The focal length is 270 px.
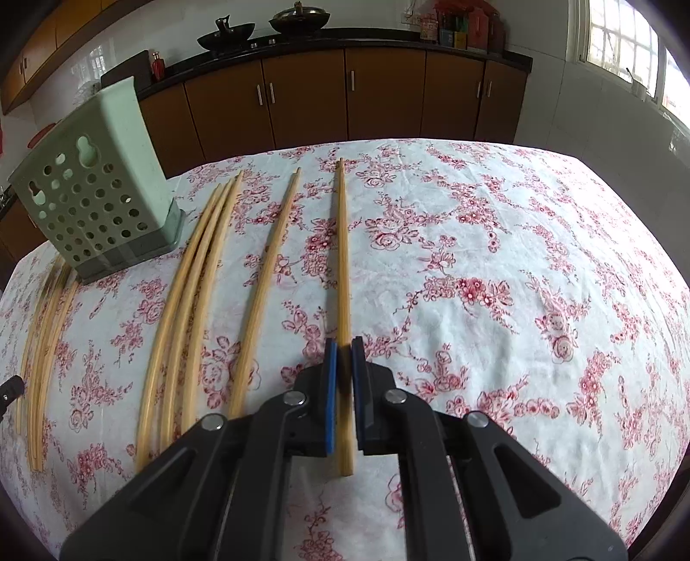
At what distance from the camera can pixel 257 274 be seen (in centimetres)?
16.2

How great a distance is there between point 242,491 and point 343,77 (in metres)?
1.346

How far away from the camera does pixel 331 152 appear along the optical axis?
26.6 centimetres

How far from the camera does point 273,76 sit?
887 millimetres

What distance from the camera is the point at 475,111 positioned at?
115.6 cm

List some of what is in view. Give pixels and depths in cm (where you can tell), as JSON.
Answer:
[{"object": "lone chopstick", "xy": [265, 281], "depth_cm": 15.4}, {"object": "green holder", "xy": [95, 194]}]

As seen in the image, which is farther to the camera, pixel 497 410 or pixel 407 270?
pixel 407 270

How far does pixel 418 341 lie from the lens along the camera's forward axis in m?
0.130

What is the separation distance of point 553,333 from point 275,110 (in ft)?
4.272

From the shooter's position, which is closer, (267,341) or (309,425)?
(309,425)

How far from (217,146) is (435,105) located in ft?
3.757

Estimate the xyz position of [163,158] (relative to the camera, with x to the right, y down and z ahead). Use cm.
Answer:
(-92.6, -63.0, 101.8)

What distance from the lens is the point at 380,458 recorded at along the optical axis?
9.5 cm

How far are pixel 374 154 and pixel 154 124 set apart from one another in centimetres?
128.0

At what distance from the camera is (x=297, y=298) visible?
14.9 centimetres

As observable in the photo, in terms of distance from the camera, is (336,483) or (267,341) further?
(267,341)

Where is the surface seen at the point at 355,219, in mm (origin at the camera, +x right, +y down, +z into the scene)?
(9, -45, 192)

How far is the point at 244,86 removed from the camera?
0.886 metres
